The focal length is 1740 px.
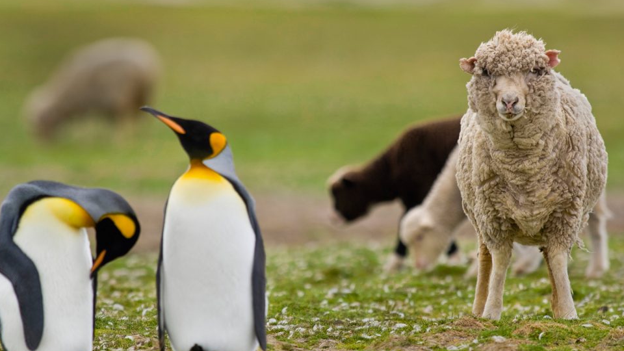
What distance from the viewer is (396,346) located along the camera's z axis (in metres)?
15.2

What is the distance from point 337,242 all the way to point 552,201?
21.4 meters

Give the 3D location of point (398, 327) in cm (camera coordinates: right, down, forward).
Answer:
(85, 150, 1717)

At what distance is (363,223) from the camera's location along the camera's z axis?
42750 millimetres

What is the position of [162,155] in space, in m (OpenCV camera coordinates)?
(-5.54, -0.76, 64.68)

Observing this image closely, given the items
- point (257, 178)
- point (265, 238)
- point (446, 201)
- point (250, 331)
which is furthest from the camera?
point (257, 178)

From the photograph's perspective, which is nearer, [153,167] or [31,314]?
[31,314]

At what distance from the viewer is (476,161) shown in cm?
1641

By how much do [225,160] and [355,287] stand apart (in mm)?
10087

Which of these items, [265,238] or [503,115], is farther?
[265,238]

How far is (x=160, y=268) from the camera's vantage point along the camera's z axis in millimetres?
13847

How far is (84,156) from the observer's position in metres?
64.2

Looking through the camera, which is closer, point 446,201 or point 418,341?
point 418,341

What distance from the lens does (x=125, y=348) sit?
51.8ft

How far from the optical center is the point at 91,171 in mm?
55954

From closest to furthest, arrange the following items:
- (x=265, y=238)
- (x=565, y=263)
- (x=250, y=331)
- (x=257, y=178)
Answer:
(x=250, y=331), (x=565, y=263), (x=265, y=238), (x=257, y=178)

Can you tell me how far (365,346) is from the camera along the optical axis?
15638mm

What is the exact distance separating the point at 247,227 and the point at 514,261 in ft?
46.5

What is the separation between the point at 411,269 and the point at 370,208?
3.85 metres

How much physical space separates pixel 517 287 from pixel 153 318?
583 centimetres

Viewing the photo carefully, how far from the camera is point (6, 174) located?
54948 mm

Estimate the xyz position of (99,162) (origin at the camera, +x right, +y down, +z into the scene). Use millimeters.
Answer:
(-7373, -440, 60516)

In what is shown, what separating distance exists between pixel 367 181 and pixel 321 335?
13518mm
